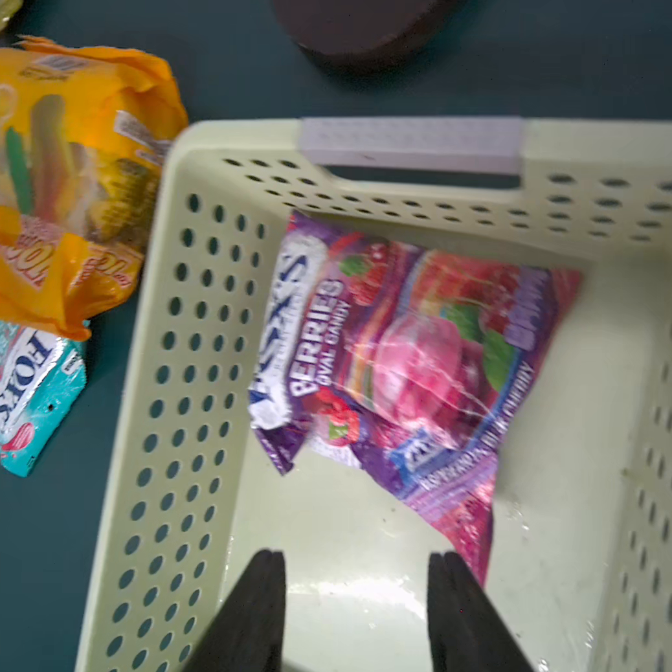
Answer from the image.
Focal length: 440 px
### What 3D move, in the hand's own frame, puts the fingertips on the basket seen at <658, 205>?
3.9 inches right, then 2.3 inches up, then 3.1 inches forward

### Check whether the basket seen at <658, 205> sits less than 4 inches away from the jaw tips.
no

